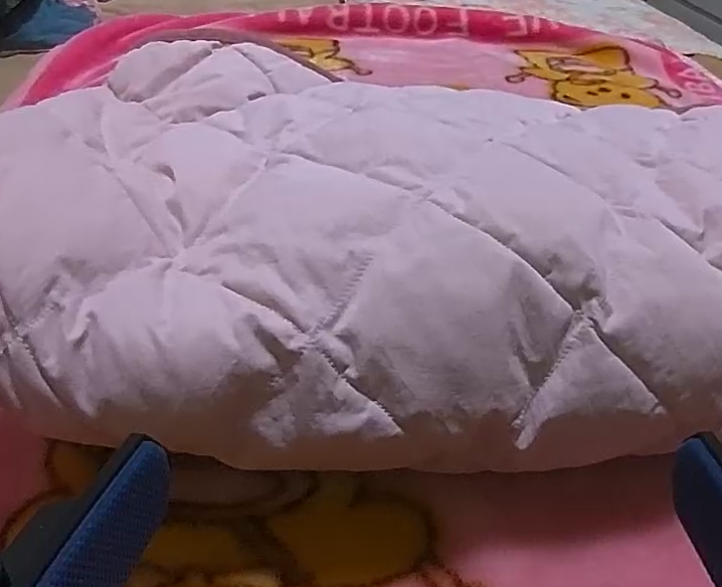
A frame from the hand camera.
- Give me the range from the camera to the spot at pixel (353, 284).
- Roughly 210 millimetres.
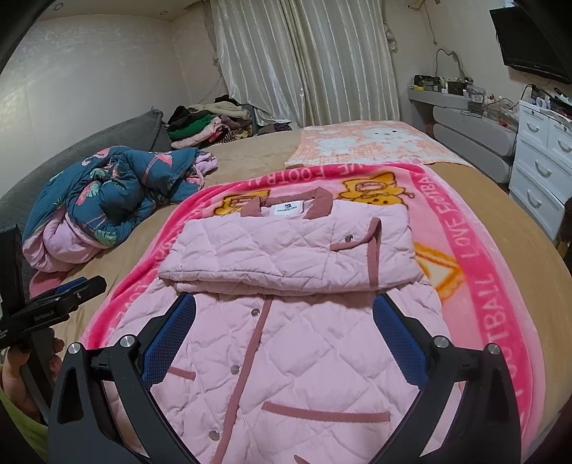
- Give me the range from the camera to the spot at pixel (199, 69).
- Roughly 2214 millimetres.
